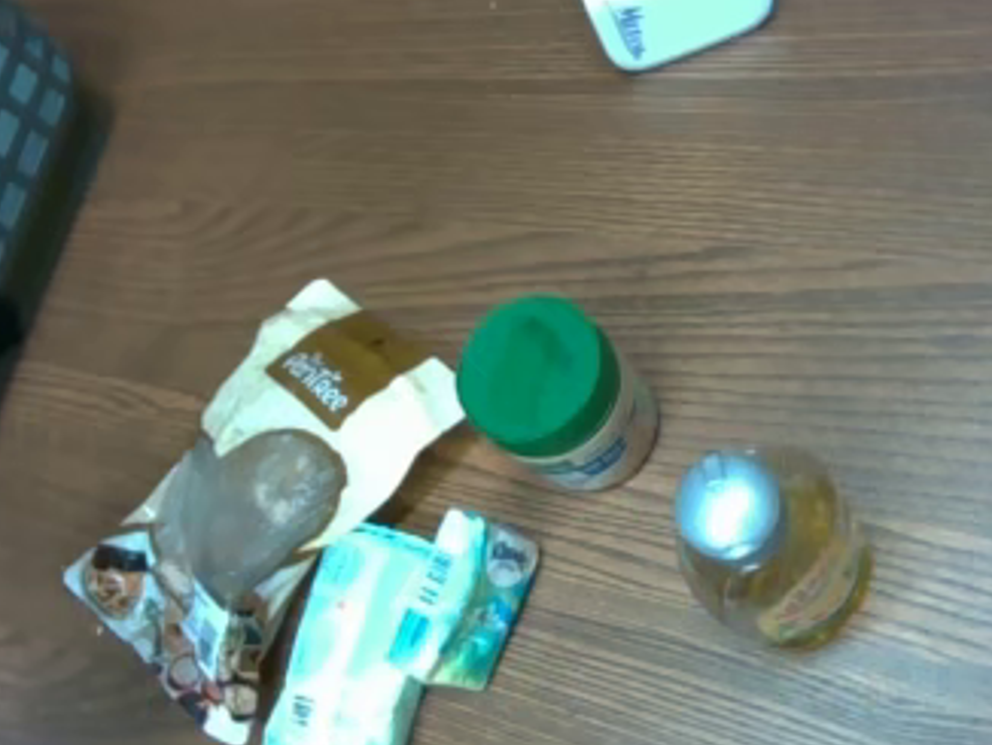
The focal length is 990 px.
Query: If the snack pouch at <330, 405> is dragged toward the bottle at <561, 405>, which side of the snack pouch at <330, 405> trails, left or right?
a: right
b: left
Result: b
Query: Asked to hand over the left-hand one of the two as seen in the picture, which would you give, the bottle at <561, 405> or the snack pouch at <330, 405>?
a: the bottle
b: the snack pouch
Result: b
